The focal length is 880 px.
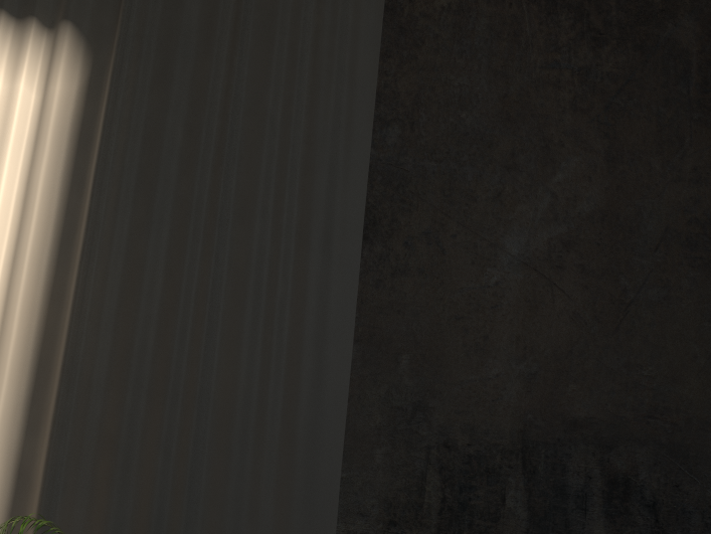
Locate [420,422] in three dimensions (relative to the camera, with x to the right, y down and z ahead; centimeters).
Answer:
(39, 94, 526)

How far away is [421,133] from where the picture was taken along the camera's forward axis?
5939mm

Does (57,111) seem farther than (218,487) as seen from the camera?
Yes

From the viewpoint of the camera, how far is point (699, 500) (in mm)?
5374

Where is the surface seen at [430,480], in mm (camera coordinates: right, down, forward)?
(450, 1263, 5148)

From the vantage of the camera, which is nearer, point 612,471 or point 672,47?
point 612,471

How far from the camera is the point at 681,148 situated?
20.4 feet

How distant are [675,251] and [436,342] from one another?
177 centimetres

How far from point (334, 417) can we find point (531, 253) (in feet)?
5.68

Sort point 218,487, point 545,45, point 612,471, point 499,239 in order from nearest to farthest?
point 218,487 → point 612,471 → point 499,239 → point 545,45

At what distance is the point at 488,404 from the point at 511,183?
4.91ft

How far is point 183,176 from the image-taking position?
5393 millimetres

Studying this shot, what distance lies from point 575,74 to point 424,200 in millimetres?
1466

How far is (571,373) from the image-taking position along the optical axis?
5.53 metres

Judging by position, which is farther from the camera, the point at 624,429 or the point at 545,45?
the point at 545,45

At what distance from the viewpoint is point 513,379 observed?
5451 millimetres

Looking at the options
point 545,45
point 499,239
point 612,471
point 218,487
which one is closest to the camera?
point 218,487

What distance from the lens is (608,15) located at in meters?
6.50

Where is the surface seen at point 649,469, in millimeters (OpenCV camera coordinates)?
(1825, 1250, 5392)

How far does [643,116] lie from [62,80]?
3799 millimetres

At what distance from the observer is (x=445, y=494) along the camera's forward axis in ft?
16.8

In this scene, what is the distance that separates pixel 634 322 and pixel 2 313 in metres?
3.85

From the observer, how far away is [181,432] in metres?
4.84
